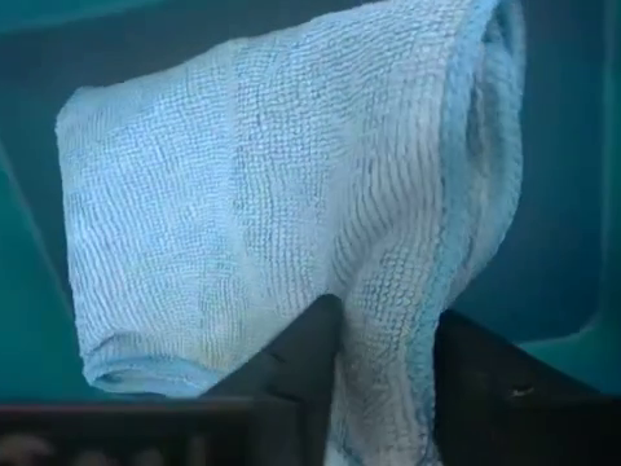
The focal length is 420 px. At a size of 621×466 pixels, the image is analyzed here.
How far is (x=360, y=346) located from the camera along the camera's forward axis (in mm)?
89

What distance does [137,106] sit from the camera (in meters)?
0.14

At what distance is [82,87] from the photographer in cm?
16.1

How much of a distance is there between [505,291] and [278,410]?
16.5 cm

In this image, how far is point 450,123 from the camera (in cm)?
8.0

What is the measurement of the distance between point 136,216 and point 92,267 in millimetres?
24

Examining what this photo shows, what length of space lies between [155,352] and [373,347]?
0.09 meters

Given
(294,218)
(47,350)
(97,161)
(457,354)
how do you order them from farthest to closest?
(47,350), (97,161), (294,218), (457,354)

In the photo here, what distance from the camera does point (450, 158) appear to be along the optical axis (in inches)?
3.17

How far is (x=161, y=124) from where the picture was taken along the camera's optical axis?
0.450 ft

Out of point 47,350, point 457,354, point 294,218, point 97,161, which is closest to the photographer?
point 457,354

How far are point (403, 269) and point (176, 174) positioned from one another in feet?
0.28

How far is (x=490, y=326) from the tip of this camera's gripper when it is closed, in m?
0.10

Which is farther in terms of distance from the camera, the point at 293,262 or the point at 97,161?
the point at 97,161

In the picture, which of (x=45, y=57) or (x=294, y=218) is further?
(x=45, y=57)

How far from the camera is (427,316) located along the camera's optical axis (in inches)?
3.32

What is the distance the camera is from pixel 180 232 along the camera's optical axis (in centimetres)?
14.1

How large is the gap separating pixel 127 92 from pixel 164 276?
63 mm

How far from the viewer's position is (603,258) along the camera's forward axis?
0.17 meters

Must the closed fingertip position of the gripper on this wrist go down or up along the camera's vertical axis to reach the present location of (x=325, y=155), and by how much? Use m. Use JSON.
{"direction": "up", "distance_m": 0.040}

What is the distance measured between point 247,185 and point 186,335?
0.06m

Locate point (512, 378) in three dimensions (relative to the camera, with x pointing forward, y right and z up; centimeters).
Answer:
(6.1, 3.0, -2.2)

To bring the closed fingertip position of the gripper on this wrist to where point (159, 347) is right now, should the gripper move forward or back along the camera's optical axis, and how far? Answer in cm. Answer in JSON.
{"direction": "forward", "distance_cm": 3.8}

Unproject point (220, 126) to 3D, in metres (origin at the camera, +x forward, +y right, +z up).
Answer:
(0.131, -0.027, 0.033)

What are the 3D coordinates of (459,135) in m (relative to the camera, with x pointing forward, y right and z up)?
(0.081, 0.029, 0.019)

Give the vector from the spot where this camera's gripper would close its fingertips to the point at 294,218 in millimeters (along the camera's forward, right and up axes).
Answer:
(14, -21, 23)

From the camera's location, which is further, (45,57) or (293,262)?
(45,57)
